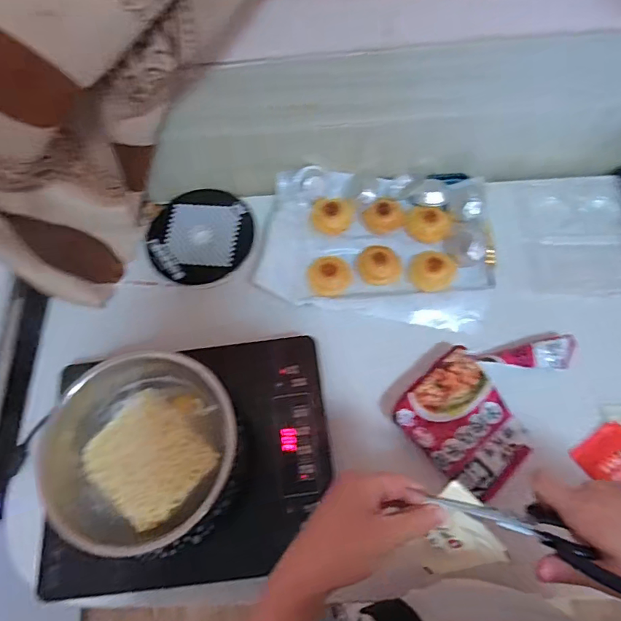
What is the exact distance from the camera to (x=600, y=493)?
13.77 inches

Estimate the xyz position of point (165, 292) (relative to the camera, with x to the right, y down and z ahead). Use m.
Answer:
(-0.223, -0.027, 0.732)

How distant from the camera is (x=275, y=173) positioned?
2.574 feet

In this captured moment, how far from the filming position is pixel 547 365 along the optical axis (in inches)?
25.02

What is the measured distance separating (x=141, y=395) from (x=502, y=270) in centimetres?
54.9

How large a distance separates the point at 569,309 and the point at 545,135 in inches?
10.64

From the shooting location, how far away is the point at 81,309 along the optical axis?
0.727 metres

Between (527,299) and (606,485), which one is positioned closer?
(606,485)

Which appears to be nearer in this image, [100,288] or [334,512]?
[334,512]

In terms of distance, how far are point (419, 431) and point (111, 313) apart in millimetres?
482

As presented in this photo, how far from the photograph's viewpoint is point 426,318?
0.695 metres

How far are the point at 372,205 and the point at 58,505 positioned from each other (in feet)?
1.896

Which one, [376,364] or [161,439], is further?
[376,364]

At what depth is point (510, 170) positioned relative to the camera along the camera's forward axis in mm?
791

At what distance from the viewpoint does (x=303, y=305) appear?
0.677 metres

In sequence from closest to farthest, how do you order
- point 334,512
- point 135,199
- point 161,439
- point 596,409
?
point 334,512
point 161,439
point 596,409
point 135,199

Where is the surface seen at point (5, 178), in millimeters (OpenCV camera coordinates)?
(-408, -177, 639)

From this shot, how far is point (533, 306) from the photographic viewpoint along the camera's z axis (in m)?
0.727

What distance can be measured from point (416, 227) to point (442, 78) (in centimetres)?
21.7

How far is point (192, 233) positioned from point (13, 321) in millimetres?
290

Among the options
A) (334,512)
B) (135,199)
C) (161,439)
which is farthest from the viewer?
(135,199)

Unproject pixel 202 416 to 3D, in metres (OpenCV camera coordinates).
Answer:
(-0.129, 0.127, 0.571)

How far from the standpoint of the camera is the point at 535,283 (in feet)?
2.397
